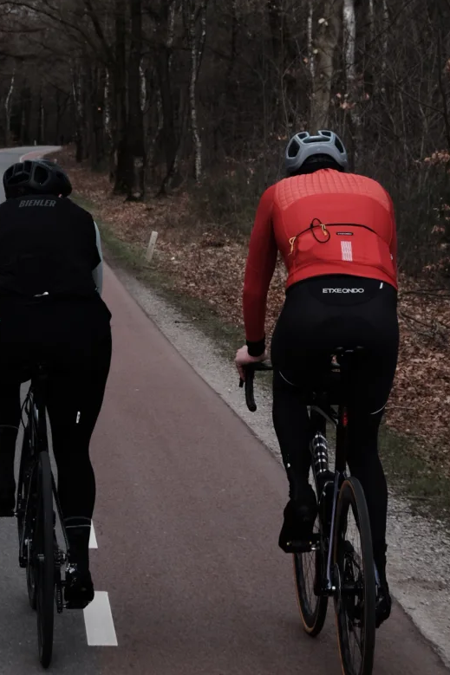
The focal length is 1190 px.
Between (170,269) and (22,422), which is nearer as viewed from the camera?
(22,422)

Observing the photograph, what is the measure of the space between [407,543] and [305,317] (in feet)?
8.60

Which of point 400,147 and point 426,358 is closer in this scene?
point 426,358

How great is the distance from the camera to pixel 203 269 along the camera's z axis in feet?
71.2

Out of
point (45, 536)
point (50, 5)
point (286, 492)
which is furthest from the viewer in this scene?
point (50, 5)

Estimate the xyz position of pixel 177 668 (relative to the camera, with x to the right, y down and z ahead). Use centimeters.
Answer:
(-19, 129, 465)

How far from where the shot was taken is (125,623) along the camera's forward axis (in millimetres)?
5122

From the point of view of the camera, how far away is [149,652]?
4.80 m

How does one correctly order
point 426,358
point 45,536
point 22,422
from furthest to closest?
point 426,358 > point 22,422 > point 45,536

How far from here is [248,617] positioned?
17.2ft

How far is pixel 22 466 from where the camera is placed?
4979mm

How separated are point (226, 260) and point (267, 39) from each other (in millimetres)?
21648

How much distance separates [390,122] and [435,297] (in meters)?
4.73

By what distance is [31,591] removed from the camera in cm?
509

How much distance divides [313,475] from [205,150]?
174ft

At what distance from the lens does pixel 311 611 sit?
16.3 ft

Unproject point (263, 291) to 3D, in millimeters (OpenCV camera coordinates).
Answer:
(152, -183, 4729)

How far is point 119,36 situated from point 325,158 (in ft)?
125

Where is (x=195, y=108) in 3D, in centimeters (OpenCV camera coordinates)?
(-106, -822, 4262)

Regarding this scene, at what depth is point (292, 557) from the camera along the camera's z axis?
5.76 m

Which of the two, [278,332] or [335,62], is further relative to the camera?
[335,62]

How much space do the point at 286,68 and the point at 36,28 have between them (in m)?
29.7

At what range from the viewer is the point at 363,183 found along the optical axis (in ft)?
14.5
